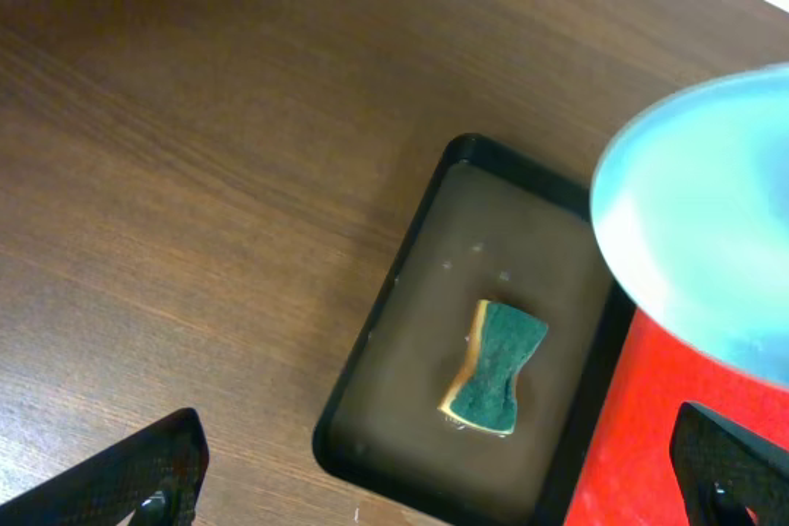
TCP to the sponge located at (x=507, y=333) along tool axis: 23.4 cm
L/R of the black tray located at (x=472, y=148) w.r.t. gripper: Right
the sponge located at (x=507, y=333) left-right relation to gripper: Right
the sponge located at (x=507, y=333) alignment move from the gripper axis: Right 5.0 cm; down 13.7 cm
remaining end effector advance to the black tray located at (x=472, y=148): 32.4 cm
